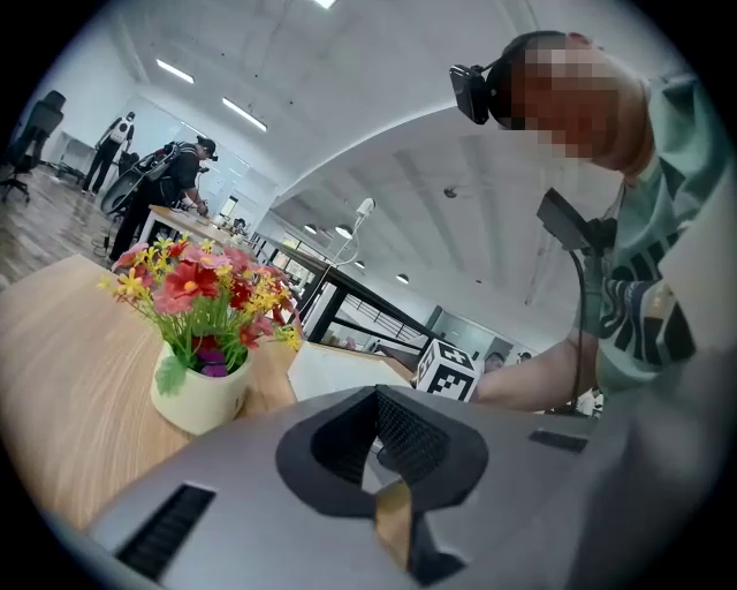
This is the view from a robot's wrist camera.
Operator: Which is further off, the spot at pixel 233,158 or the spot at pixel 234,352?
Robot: The more distant is the spot at pixel 233,158.
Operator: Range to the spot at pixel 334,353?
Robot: Somewhere near 1.2 feet.
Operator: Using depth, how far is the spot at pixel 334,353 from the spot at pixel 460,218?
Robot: It comes to 13.6 feet.
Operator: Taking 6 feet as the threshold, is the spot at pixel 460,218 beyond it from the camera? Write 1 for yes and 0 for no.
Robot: 1
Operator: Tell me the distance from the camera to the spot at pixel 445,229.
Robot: 13.5 feet.
